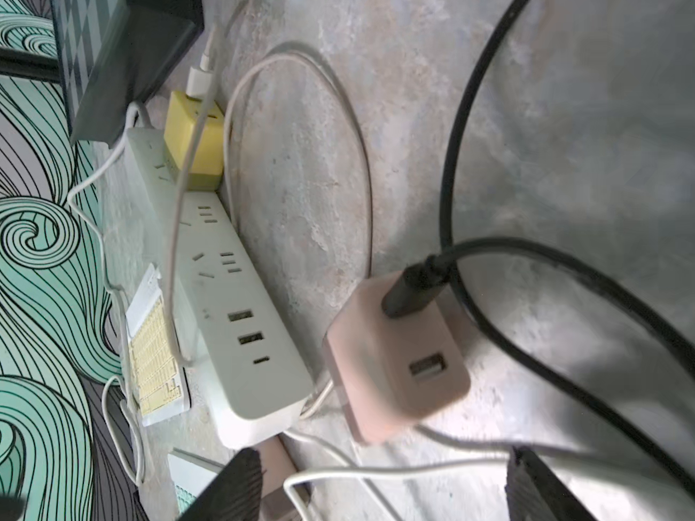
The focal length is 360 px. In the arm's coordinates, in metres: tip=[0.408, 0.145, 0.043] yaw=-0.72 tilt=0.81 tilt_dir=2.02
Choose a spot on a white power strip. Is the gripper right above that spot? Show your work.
White power strip: pixel (255, 380)
Spot straight below the gripper: (462, 405)
Error right in the picture ≈ -0.088 m
Error up in the picture ≈ -0.012 m, ignoring height (the point only appears above the landing spot because of the viewpoint)
Picture right, in the arm's axes = (cos(yaw), sin(yaw)) = (cos(-0.72), sin(-0.72)) = (0.752, -0.659)
Picture up, in the arm's axes = (-sin(yaw), cos(yaw)) = (0.659, 0.752)
Move = error right × picture right + error up × picture up = -0.088 × (0.752, -0.659) + (-0.012) × (0.659, 0.752) = (-0.074, 0.049) m
Target = tip + move = (0.408, 0.145) + (-0.074, 0.049) = (0.334, 0.194) m
Length of the move = √((-0.074)² + 0.049²) = 0.089 m
Lined up (within 0.02 m)? 0.089 ≥ 0.02, so no
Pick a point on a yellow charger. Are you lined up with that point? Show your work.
Yellow charger: pixel (184, 107)
Spot straight below the gripper: (462, 405)
Error right in the picture ≈ -0.184 m
Error up in the picture ≈ 0.114 m
Picture right, in the arm's axes = (cos(yaw), sin(yaw)) = (cos(-0.72), sin(-0.72)) = (0.752, -0.659)
Picture up, in the arm's axes = (-sin(yaw), cos(yaw)) = (0.659, 0.752)
Move = error right × picture right + error up × picture up = -0.184 × (0.752, -0.659) + 0.114 × (0.659, 0.752) = (-0.063, 0.207) m
Target = tip + move = (0.408, 0.145) + (-0.063, 0.207) = (0.345, 0.352) m
Length of the move = √((-0.063)² + 0.207²) = 0.216 m
Lined up (within 0.02 m)? 0.216 ≥ 0.02, so no
